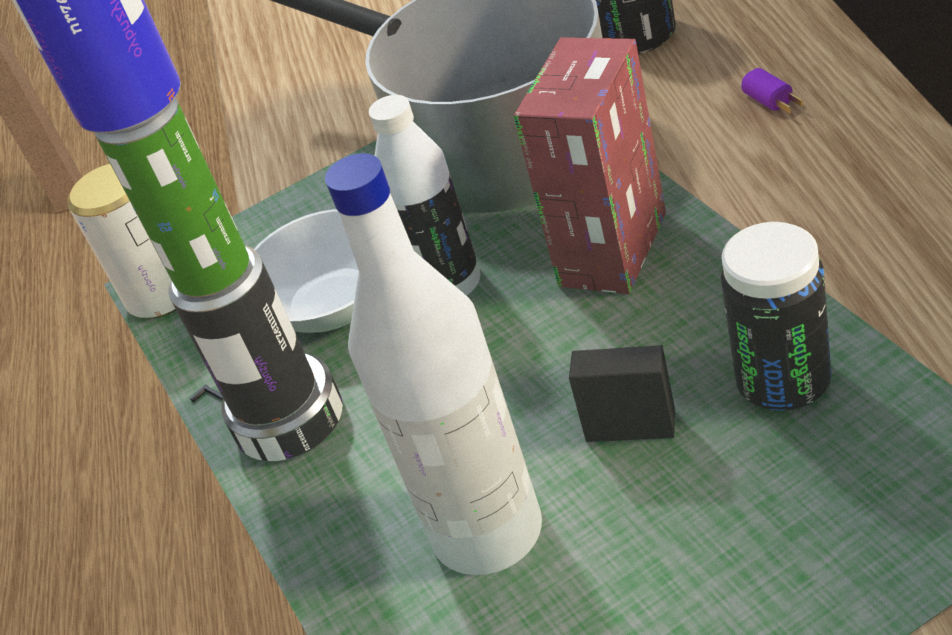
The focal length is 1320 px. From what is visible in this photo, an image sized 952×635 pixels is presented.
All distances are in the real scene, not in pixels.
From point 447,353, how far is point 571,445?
0.213 meters

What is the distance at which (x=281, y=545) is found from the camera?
0.907 meters

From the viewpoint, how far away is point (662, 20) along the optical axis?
1.220 m

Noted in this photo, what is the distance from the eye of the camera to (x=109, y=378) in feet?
7.468

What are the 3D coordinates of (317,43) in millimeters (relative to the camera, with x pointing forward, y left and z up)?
(1396, 167, 289)

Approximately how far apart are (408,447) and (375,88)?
420mm

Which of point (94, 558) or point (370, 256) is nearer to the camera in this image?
point (370, 256)

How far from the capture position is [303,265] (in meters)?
1.104

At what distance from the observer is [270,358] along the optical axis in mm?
905

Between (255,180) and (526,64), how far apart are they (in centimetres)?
27.6

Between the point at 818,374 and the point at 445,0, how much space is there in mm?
519

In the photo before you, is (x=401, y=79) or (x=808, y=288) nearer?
(x=808, y=288)

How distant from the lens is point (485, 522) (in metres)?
0.815

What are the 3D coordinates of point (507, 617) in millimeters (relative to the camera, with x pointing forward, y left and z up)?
(822, -20, -187)

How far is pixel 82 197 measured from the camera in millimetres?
1055

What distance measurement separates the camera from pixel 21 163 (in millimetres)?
2867

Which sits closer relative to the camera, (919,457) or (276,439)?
(919,457)
